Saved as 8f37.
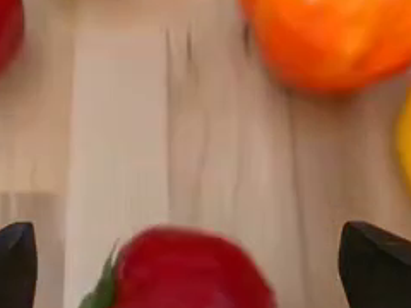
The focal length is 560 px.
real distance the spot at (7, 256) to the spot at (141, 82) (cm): 18
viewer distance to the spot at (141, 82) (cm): 25
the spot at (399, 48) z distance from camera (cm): 22
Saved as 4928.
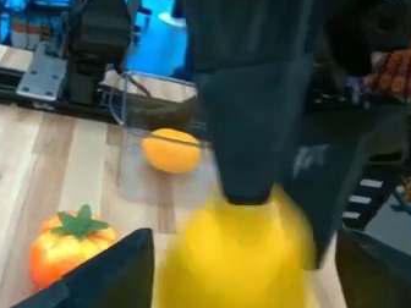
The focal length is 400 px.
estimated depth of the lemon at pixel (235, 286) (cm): 10
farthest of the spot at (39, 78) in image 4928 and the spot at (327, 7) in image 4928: spot at (39, 78) in image 4928
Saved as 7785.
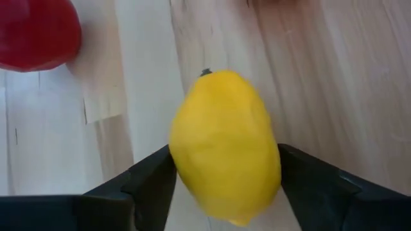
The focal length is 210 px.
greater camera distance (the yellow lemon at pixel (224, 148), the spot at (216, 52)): spot at (216, 52)
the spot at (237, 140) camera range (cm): 8
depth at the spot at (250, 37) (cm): 12
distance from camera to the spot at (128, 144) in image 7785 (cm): 14
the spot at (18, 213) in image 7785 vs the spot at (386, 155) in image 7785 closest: spot at (18, 213) in image 7785
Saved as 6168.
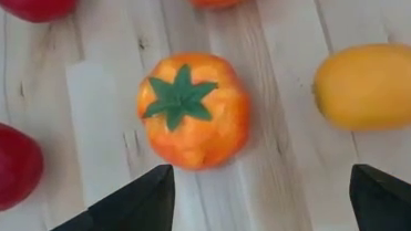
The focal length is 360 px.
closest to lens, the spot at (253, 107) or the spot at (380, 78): spot at (380, 78)
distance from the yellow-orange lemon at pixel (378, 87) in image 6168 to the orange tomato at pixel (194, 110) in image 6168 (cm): 11
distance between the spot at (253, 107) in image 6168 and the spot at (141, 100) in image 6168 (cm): 9
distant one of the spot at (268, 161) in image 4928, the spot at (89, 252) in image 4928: spot at (89, 252) in image 4928
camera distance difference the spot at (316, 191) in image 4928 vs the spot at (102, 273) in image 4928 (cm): 7
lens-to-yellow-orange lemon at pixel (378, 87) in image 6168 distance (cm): 21
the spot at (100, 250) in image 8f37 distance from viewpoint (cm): 23
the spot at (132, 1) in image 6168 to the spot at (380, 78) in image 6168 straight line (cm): 21
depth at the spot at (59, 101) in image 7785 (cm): 17
